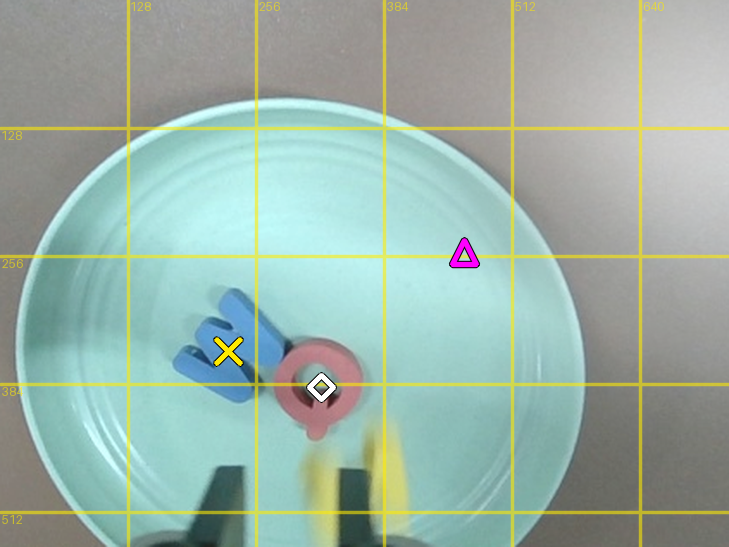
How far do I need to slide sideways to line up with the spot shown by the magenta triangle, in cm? Right: 5.7 cm
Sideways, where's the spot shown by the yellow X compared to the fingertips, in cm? Left: 2.8 cm
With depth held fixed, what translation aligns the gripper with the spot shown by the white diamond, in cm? Right: 0.6 cm, then up: 1.1 cm
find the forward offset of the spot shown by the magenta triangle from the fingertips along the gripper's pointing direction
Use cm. 7.9 cm
